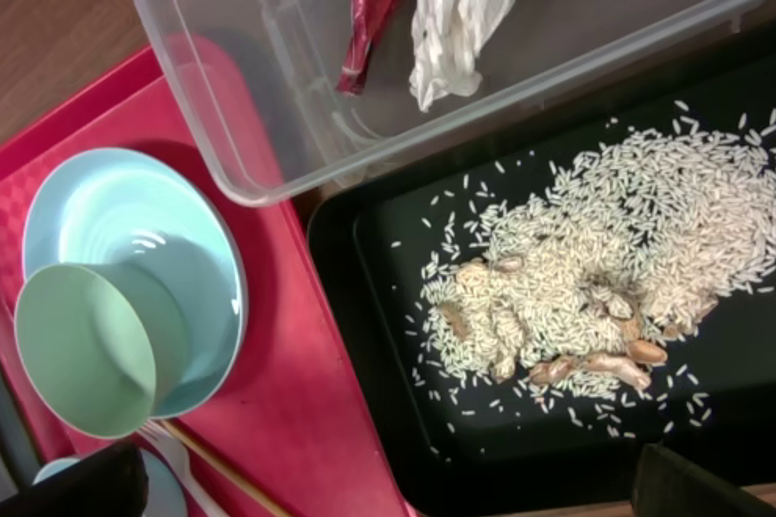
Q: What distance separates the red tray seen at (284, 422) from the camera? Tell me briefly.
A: Depth: 0.341 m.
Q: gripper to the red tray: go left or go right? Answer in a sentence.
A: The answer is left.
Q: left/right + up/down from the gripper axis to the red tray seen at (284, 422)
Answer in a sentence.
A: It's 0.071 m to the left and 0.157 m down in the gripper's frame.
